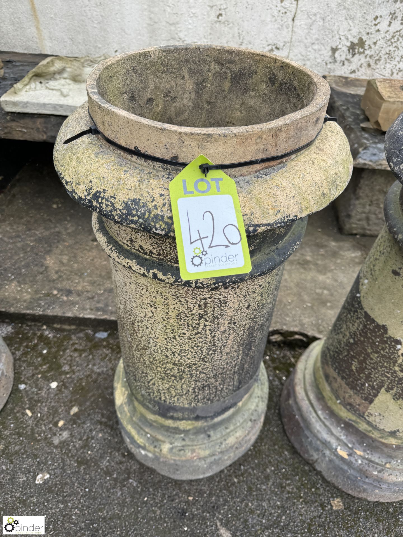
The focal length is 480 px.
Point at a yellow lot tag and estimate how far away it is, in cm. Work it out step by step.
Pixel: (208, 223)
Opposite edges: (195, 159), (218, 275)
Size in the image = √((218 − 195)² + (275 − 159)²) = 118 px
Real size ≈ 12.8 cm
Distance = focal length × real size ÷ size in the image = 480 × 12.8 ÷ 118 = 52.1 cm
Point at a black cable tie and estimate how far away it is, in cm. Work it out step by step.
Pixel: (202, 166)
Opposite edges: (63, 142), (308, 146)
Size in the image = √((308 − 63)² + (146 − 142)²) = 245 px
Real size ≈ 29.1 cm
Distance = focal length × real size ÷ size in the image = 480 × 29.1 ÷ 245 = 57.0 cm
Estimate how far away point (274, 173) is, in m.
0.579
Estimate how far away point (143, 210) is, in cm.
54.3
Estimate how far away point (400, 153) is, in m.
0.645
